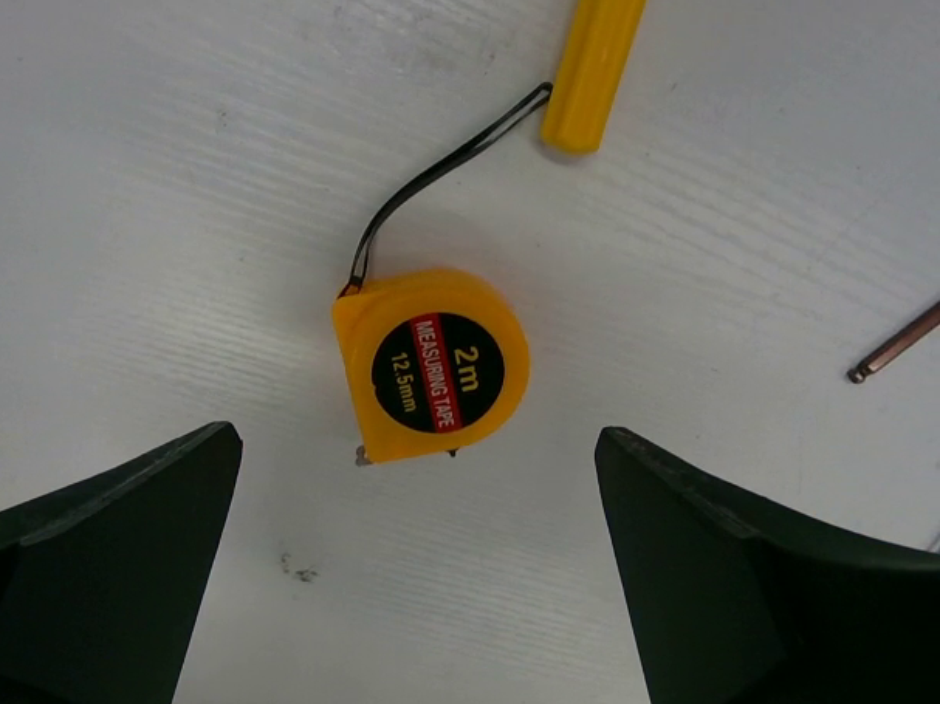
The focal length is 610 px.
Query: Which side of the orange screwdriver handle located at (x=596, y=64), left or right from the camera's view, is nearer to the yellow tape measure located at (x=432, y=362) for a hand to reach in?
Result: Left
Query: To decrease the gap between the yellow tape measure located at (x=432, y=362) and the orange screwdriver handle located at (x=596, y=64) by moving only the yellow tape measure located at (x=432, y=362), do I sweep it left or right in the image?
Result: Right
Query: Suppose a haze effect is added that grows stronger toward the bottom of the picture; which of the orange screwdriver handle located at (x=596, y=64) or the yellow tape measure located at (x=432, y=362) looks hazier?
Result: The yellow tape measure
